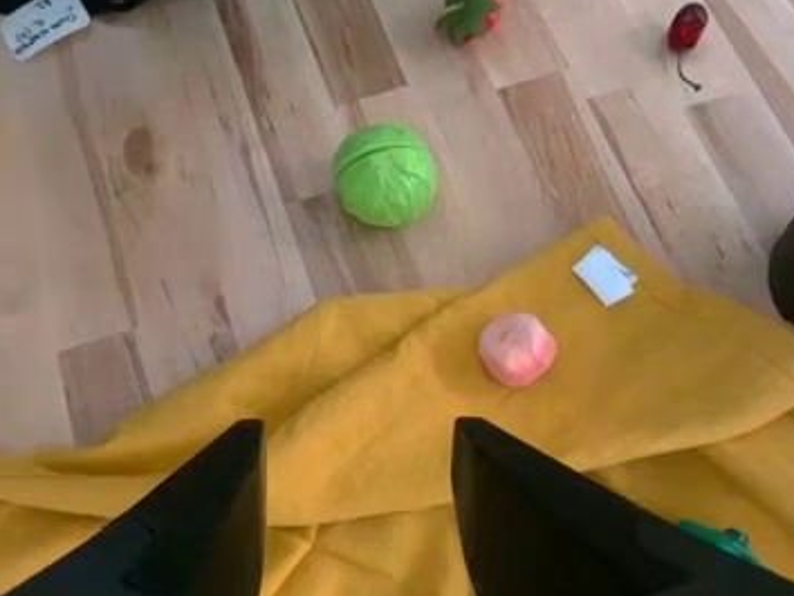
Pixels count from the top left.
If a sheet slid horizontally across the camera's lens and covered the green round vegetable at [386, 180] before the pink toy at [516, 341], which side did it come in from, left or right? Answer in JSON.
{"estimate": "left"}

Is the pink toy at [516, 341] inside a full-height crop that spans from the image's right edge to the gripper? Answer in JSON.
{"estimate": "yes"}

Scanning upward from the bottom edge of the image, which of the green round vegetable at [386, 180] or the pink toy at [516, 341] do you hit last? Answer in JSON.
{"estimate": "the green round vegetable"}

